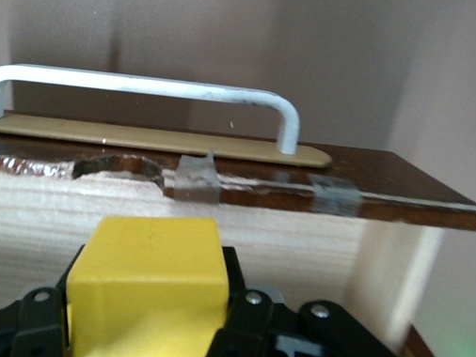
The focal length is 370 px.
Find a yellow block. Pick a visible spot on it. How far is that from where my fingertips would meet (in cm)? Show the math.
Where the fingertips would meet: at (159, 266), depth ≈ 16.4 cm
Yellow block: at (149, 291), depth ≈ 11.1 cm
Forward = object depth − fingertip depth = 11.1 − 16.4 = -5.3 cm
Right of the fingertips ≈ 0.0 cm
Down from the fingertips ≈ -1.1 cm
Distance = √(forward² + right² + down²) = √((-5.3)² + 0.0² + (-1.1)²) = 5.4 cm
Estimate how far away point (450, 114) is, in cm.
33.5
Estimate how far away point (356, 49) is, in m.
0.319
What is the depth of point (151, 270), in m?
0.115
